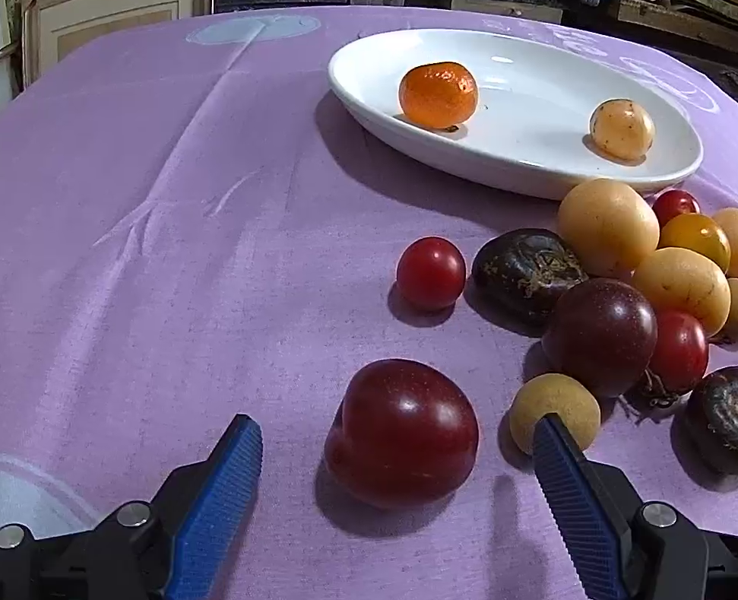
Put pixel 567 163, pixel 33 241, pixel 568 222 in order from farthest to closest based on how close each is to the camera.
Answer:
pixel 567 163 → pixel 33 241 → pixel 568 222

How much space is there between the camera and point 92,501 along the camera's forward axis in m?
0.120

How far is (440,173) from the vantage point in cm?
25.0

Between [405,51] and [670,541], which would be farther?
[405,51]

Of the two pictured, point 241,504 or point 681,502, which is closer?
point 241,504

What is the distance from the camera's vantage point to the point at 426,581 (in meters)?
0.111

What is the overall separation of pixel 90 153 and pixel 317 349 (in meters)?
0.234

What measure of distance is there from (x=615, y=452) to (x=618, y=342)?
0.041 m

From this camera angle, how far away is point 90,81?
0.382m

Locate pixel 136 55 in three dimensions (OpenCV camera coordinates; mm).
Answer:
(-270, -276, 434)

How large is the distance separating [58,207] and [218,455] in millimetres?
215

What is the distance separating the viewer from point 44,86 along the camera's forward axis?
0.392 meters

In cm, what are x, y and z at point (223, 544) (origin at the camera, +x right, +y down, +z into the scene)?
(-3.2, 5.1, 8.6)

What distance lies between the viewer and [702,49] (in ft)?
3.589

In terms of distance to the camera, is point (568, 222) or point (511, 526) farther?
point (568, 222)

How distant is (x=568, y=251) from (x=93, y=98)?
407mm

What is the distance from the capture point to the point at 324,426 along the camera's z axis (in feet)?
0.475

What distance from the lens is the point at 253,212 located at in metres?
0.221

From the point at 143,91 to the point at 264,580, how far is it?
386 mm

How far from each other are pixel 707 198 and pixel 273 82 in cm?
33.6

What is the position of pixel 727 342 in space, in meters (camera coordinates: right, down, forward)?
(0.166, 0.020, 0.170)

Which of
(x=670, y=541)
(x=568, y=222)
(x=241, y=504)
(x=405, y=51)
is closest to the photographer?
(x=670, y=541)

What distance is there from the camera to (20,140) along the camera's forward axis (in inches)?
11.63
